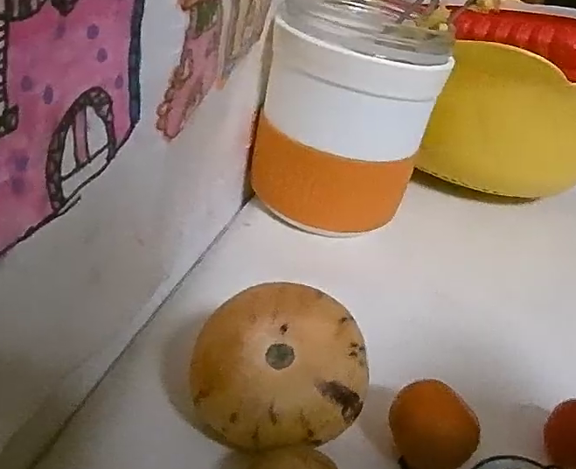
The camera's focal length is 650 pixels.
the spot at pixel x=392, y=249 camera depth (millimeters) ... 308
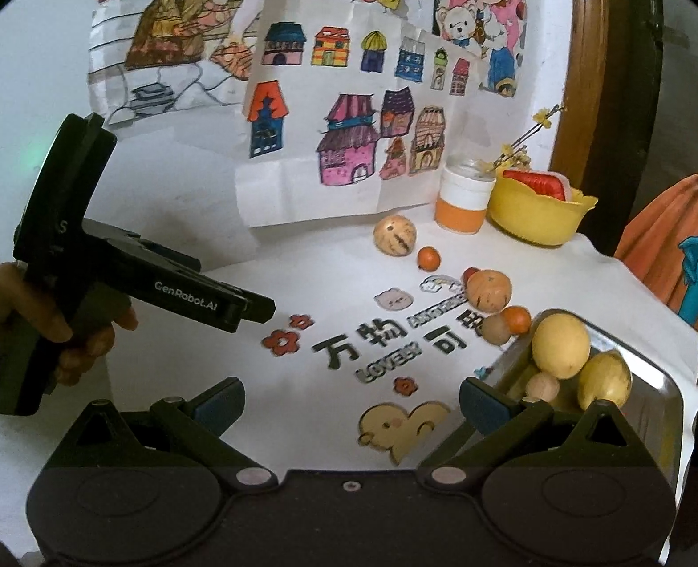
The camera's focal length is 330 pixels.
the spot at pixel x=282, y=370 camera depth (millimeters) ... 241
